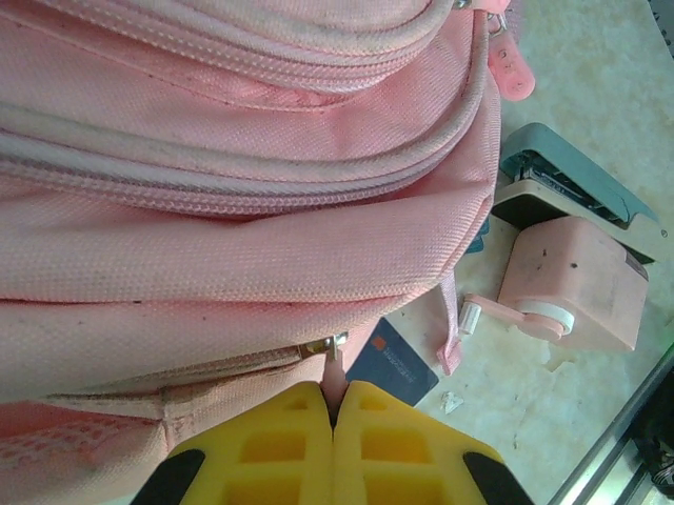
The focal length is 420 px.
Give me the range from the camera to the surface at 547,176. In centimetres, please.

29.0 centimetres

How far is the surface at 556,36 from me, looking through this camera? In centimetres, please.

36.9 centimetres

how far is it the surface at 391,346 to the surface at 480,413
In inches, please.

3.9 inches

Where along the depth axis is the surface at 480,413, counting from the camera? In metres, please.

0.266 metres

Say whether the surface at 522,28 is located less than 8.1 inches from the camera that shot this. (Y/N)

N

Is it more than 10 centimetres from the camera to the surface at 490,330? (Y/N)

Y

